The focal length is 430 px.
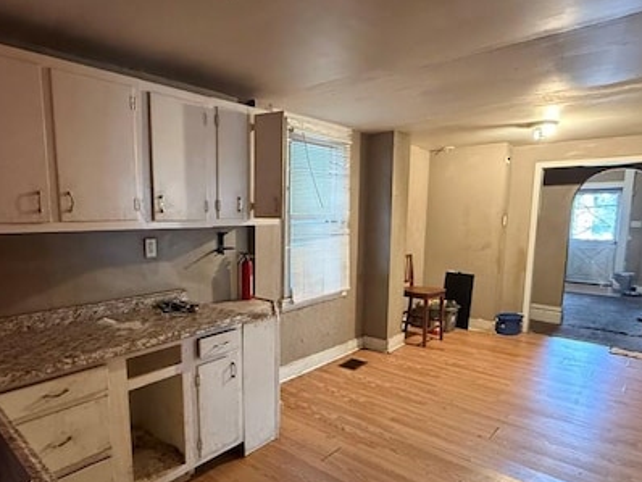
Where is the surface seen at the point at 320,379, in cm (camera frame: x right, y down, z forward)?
(-3, 125, 378)

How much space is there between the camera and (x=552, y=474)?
2556 mm

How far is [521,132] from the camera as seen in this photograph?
486 cm

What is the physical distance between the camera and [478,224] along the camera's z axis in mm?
5690

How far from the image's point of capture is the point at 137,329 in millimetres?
2030

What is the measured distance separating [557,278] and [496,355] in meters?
2.39

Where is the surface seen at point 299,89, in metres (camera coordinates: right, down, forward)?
(-0.17, -0.99, 2.93)

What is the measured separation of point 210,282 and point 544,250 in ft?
17.6

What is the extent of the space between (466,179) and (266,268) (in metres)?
3.46

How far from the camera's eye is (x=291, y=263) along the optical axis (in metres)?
3.65

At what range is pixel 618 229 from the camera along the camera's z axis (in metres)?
9.35

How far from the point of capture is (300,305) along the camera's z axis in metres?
3.81

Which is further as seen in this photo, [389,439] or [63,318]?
[389,439]

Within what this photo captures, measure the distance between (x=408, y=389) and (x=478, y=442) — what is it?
870mm

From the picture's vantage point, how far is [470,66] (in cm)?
262

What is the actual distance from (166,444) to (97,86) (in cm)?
189

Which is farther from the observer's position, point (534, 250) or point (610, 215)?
point (610, 215)

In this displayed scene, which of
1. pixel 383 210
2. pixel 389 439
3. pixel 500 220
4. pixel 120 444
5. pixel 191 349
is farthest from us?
pixel 500 220

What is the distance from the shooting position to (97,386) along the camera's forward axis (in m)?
1.70

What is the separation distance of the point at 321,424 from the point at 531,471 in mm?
1267

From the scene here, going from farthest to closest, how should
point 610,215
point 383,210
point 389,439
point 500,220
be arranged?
point 610,215
point 500,220
point 383,210
point 389,439

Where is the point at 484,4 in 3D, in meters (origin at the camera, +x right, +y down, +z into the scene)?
(0.62, -0.92, 1.87)

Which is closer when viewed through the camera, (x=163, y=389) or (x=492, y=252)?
(x=163, y=389)
